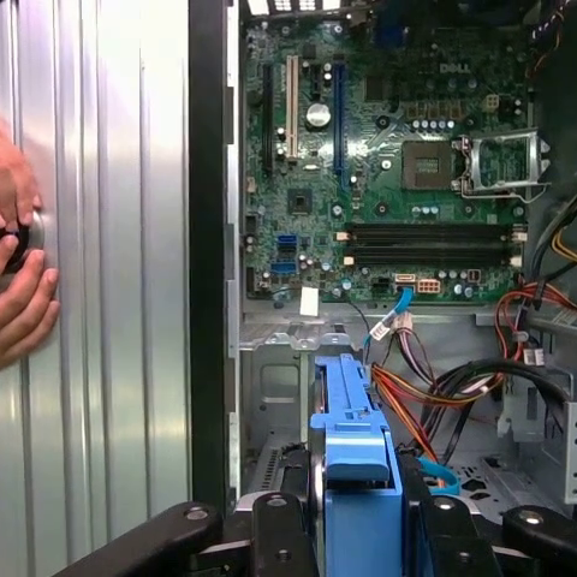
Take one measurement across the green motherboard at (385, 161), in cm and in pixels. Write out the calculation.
Actual size ≈ 21.7 cm
Opposite edges: (383, 300), (387, 49)
Size in the image = √((387 − 383)² + (300 − 49)²) = 251 px
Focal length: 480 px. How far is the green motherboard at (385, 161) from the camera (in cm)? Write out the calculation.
Distance = focal length × actual size / size in the image = 480 × 21.7 / 251 = 41.5 cm
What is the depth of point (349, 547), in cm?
11.9
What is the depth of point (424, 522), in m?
0.100
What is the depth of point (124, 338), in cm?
44.4
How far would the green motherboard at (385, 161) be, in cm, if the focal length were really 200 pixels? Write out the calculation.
Distance = focal length × actual size / size in the image = 200 × 21.7 / 251 = 17.3 cm
